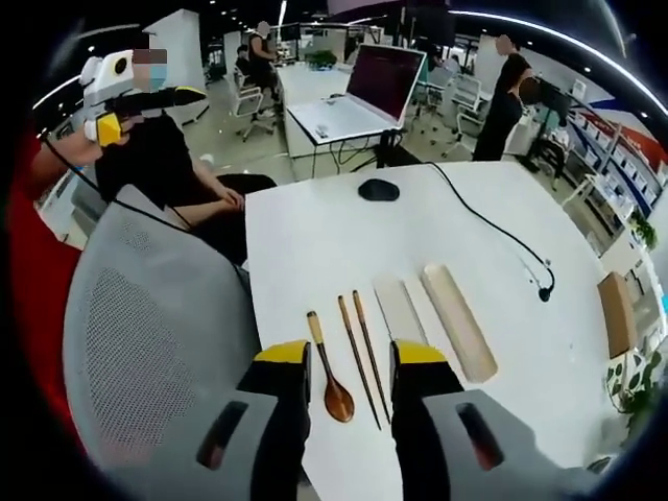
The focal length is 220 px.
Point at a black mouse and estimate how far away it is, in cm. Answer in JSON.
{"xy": [374, 190], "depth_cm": 52.7}
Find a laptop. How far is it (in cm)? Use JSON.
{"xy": [372, 106], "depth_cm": 62.6}
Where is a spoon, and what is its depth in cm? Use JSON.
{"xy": [339, 404], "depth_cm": 25.1}
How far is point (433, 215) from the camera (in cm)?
51.0
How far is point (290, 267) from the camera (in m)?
0.401
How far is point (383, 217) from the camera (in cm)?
49.5
